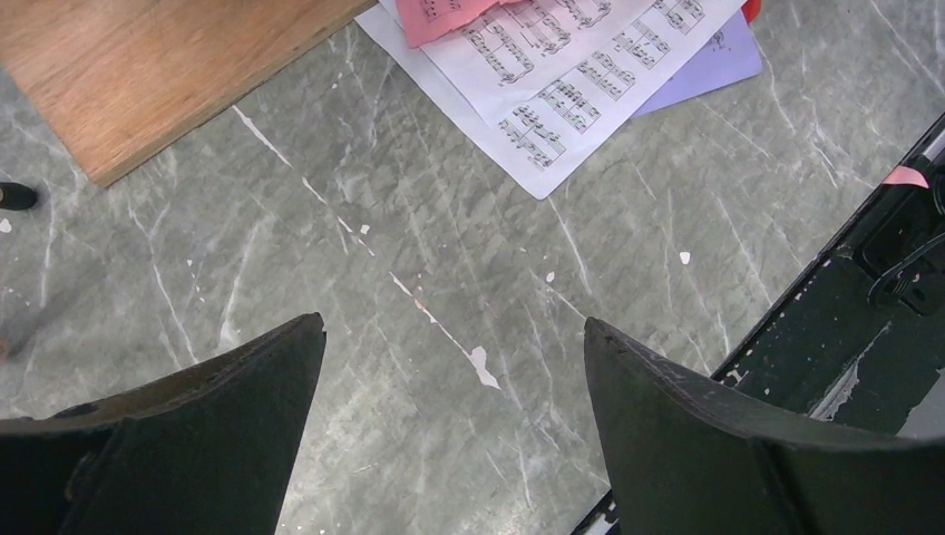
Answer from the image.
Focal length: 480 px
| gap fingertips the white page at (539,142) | 266 millimeters |
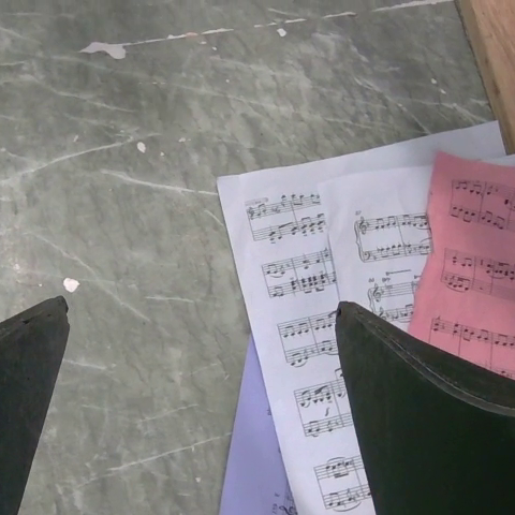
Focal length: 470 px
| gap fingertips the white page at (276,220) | 181 millimeters |
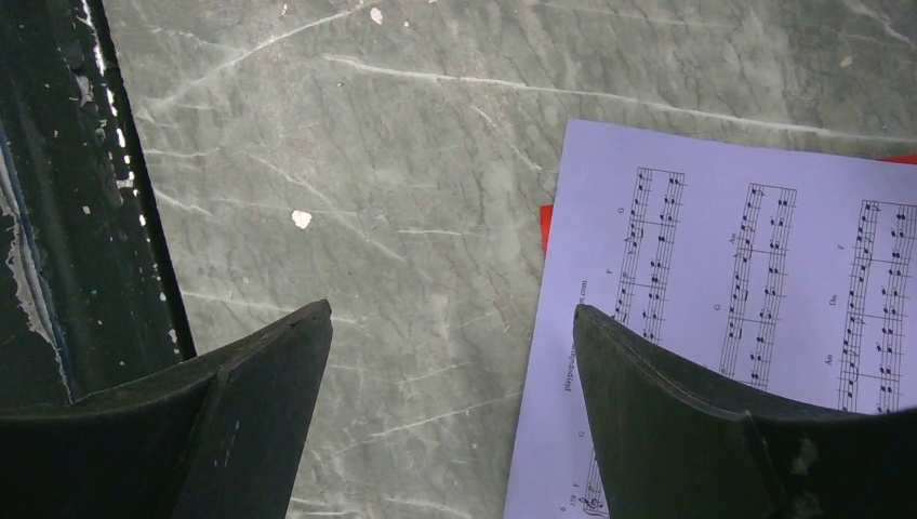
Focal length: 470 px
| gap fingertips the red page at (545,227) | 98 millimeters |
